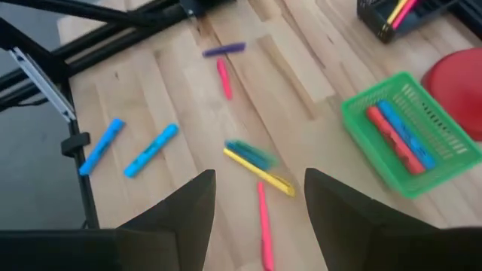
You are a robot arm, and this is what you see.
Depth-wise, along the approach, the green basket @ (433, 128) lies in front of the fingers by 23.3 cm.
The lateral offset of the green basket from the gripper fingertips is 26.8 cm right.
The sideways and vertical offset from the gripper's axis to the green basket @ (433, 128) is 26.8 cm right and 5.4 cm down.
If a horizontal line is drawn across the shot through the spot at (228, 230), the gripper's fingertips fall above it.
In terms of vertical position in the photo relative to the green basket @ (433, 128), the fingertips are further down.
